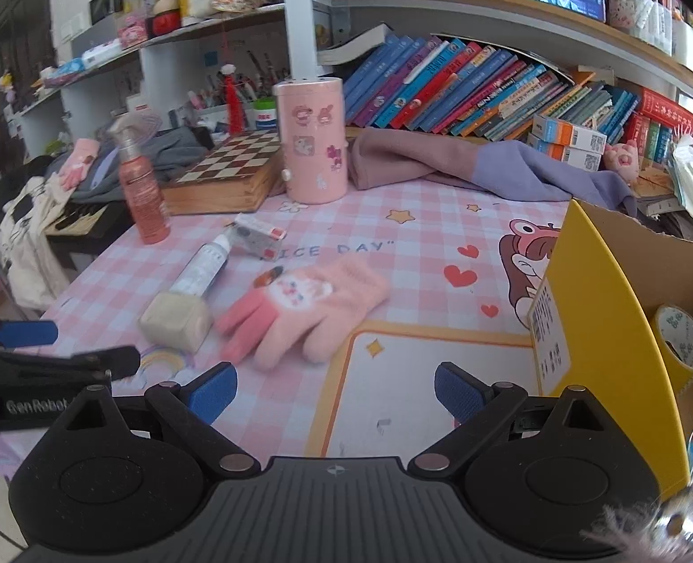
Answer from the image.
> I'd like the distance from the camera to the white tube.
285 millimeters
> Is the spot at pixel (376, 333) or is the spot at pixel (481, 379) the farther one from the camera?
the spot at pixel (376, 333)
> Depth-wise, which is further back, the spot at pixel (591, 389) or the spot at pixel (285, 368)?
the spot at pixel (285, 368)
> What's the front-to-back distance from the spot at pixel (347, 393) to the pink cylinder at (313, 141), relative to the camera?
156 millimeters
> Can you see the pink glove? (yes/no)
yes
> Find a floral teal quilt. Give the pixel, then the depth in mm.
I'd need a view that shows the floral teal quilt, and this one doesn't.
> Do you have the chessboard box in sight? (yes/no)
yes
